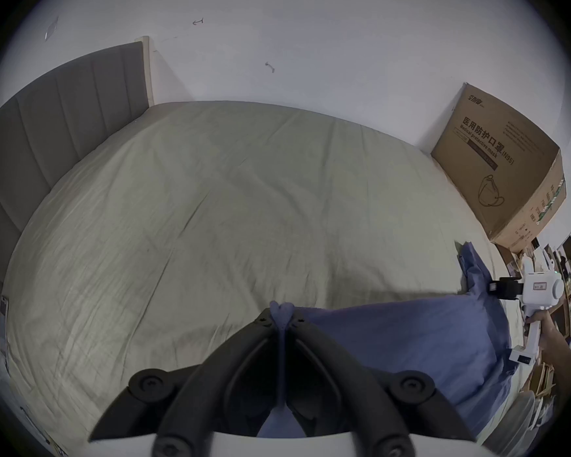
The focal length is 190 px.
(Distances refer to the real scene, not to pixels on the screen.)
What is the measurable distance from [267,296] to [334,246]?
0.396ft

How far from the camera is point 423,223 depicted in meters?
0.349

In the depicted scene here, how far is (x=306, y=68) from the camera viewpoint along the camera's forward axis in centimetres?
57.5

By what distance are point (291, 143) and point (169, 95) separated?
2.435 feet

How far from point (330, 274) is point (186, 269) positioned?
0.185 m

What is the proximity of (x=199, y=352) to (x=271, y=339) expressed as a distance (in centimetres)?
13.4

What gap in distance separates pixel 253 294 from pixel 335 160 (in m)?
0.372

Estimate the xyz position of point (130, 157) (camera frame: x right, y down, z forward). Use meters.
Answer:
(-0.384, -0.177, 0.333)

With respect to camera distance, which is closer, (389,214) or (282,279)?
(282,279)

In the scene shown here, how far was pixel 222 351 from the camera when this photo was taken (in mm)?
63

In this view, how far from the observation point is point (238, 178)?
326 millimetres

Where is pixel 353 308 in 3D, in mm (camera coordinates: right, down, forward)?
(82, 96, 200)

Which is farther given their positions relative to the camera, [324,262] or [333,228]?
[333,228]

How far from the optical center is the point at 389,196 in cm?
38.2

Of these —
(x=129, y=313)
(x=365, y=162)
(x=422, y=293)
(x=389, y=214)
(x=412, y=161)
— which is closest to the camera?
(x=129, y=313)

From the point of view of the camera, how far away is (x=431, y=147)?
2.503 feet

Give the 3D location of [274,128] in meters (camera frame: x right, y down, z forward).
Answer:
(-0.032, -0.296, 0.501)

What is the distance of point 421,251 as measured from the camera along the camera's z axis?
295mm

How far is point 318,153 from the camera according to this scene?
43.9cm

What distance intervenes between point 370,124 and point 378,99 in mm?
133

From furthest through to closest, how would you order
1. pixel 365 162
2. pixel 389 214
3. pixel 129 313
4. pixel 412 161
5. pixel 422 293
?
pixel 412 161 → pixel 365 162 → pixel 389 214 → pixel 422 293 → pixel 129 313

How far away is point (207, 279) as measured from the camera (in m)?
0.205

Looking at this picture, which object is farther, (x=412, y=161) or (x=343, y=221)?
(x=412, y=161)
